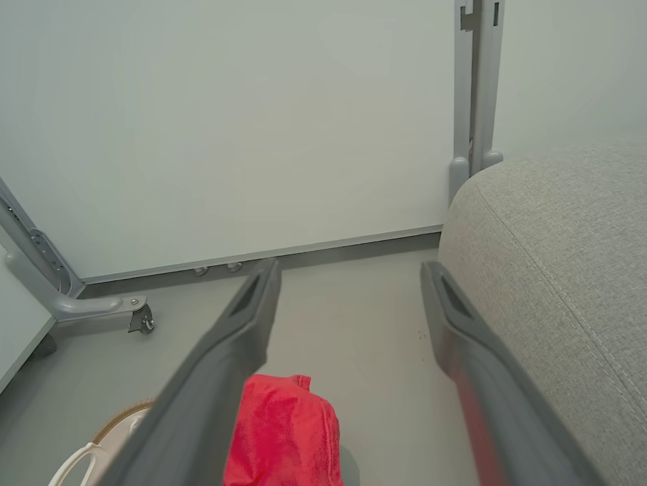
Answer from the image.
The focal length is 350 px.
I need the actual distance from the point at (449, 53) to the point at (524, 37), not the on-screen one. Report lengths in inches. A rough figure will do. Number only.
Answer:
5
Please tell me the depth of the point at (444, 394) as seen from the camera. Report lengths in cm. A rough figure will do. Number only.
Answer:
57
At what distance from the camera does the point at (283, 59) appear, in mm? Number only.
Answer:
671
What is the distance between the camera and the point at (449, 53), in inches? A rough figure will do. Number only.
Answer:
26
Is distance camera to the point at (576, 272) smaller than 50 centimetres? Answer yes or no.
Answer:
yes
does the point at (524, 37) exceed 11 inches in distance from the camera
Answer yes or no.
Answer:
yes
